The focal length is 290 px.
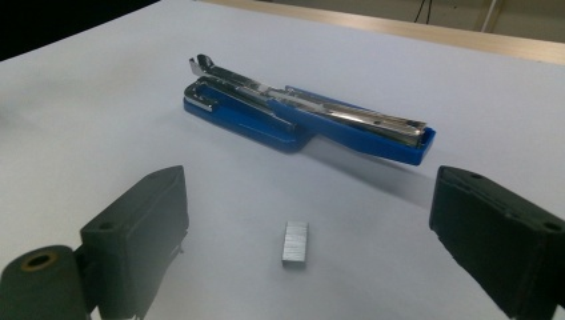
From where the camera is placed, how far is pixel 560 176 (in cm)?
17.8

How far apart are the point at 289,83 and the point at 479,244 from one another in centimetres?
24.2

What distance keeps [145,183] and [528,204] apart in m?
0.10

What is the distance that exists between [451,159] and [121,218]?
0.667 feet

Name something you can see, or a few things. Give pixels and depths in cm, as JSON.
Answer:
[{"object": "staple block", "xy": [296, 243], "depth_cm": 15.9}]

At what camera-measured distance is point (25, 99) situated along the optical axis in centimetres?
32.5

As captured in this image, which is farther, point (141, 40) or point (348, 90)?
point (141, 40)

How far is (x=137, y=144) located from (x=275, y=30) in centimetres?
24.6

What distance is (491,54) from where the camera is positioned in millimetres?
289

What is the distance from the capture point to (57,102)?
314mm

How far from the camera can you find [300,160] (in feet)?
0.69

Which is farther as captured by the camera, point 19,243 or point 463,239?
point 19,243

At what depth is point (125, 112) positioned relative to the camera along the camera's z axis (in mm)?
283

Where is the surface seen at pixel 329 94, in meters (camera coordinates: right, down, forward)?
(0.044, -0.061, 0.269)

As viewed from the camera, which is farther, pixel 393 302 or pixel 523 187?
pixel 523 187

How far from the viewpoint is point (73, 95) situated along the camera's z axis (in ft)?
1.05

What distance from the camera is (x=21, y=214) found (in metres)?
0.20

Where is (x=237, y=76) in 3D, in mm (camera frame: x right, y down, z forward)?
(-37, -70, 245)
